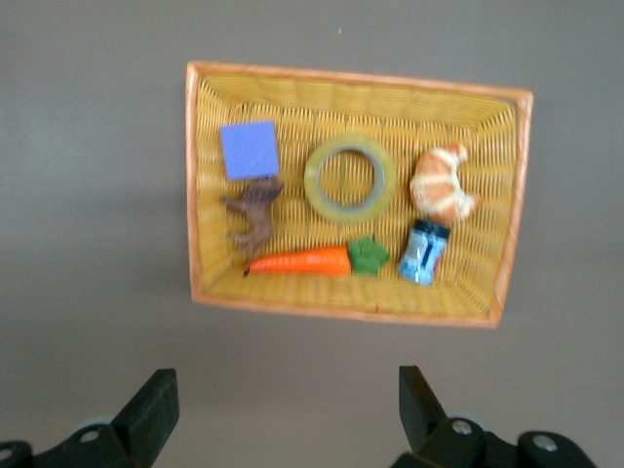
Q1. If a slot were just wide enough for the tape to pass through, could the yellow basket at [408, 114] pass through it too?
Options: yes | no
A1. no

Q2. Would the tape fit inside a box that only just holds the yellow basket at [408, 114]?
Options: yes | no
A2. yes

